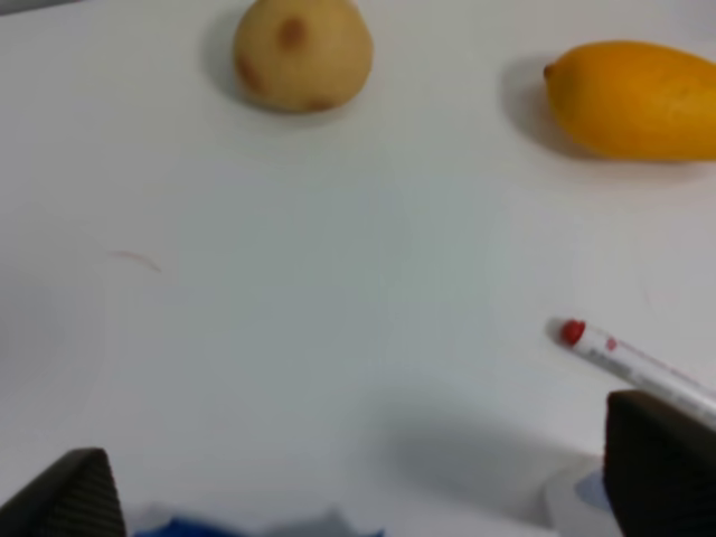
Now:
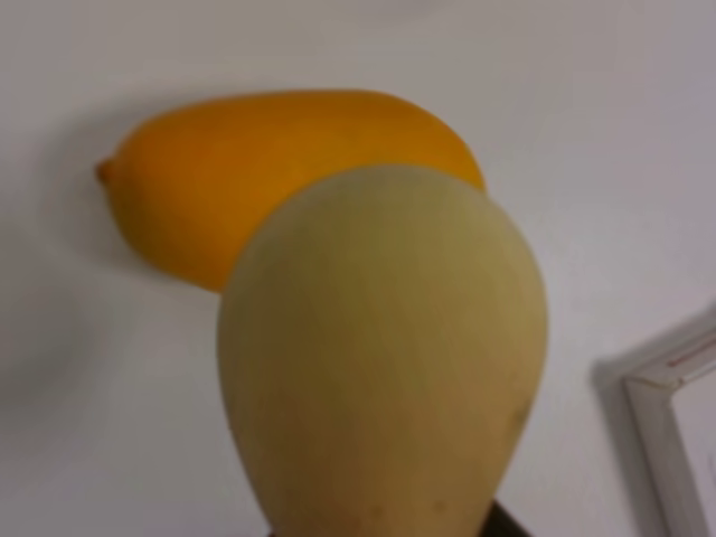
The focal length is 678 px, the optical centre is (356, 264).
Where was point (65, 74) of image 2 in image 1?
[535, 35]
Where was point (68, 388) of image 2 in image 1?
[507, 184]
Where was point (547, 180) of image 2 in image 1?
out of view
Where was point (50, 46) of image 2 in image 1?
[531, 22]
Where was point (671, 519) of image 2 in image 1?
out of view
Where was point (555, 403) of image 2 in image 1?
out of view
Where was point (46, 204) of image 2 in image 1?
[515, 93]
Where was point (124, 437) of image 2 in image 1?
[529, 219]
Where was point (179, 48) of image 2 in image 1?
[592, 33]
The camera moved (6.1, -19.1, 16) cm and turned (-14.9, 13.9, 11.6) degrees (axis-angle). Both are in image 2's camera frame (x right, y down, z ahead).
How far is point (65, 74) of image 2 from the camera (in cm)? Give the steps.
Same point in image 1: (535, 35)
Lens distortion: small
With the camera's turn undone = (535, 35) rotated by (14.9, -13.9, -11.6) degrees = (306, -195)
Disparity in y = -195 - 74 = -269 px
Pixels from centre = -195 - 264 = -459 px
Depth = (focal length × move down - pixels from centre × move ahead) / disparity = (678 × (-19.1) - (-459) × 16) / (-269) = (-12949.8 - (-7344)) / (-269) = -5605.8 / (-269) = 20.8 cm
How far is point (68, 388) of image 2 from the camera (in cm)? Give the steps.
Same point in image 1: (507, 184)
Lens distortion: small
With the camera's turn undone = (507, 184) rotated by (14.9, -13.9, -11.6) degrees = (306, -15)
Disparity in y = -15 - 388 = -403 px
Pixels from centre = -15 - 264 = -279 px
Depth = (focal length × move down - pixels from centre × move ahead) / disparity = (678 × (-19.1) - (-279) × 16) / (-403) = (-12949.8 - (-4464)) / (-403) = -8485.8 / (-403) = 21.1 cm
